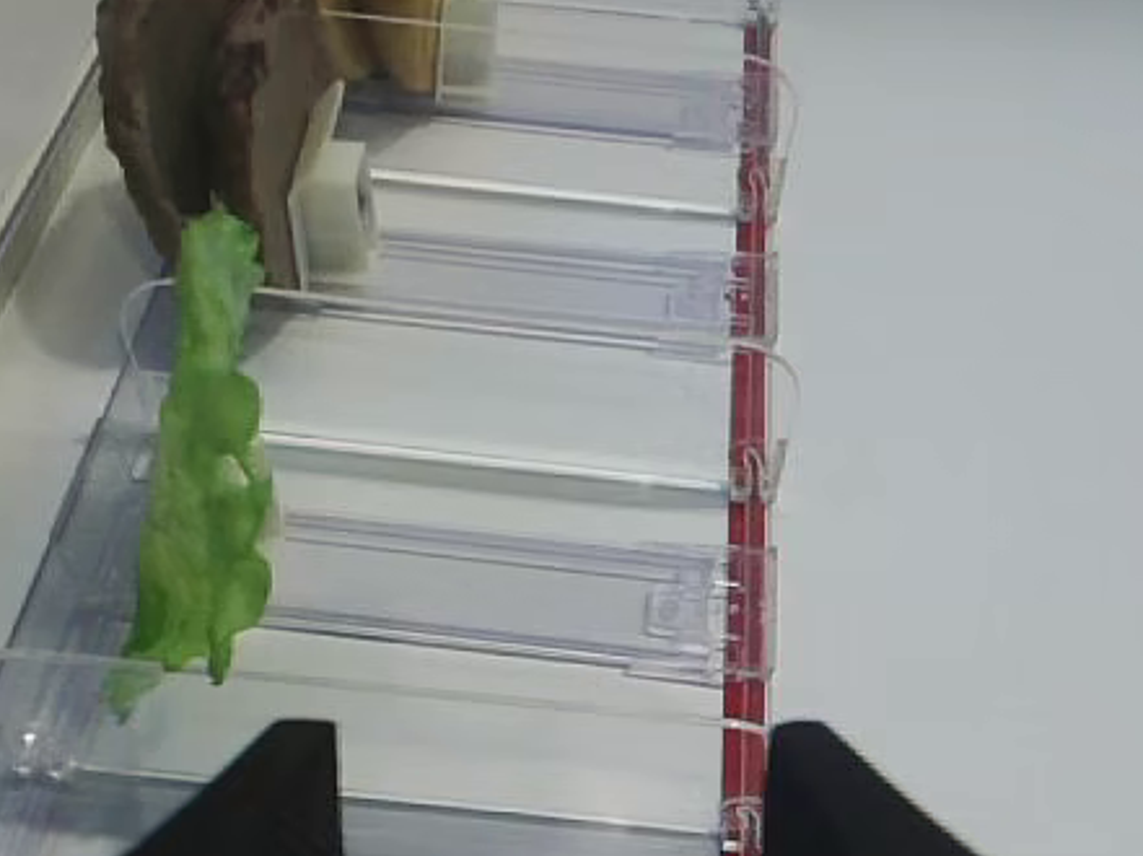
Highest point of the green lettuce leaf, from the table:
0.108 m
